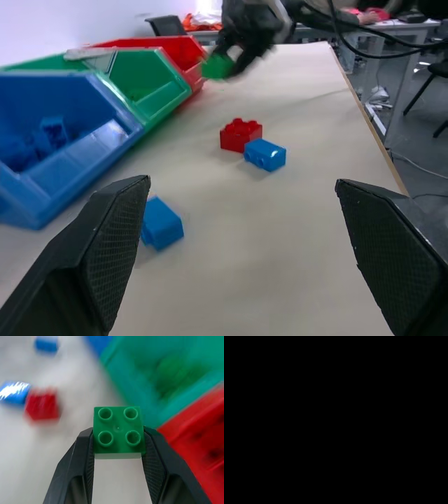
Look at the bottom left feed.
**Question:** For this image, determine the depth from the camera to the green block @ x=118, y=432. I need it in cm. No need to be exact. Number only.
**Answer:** 9

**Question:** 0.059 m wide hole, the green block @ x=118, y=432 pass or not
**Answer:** yes

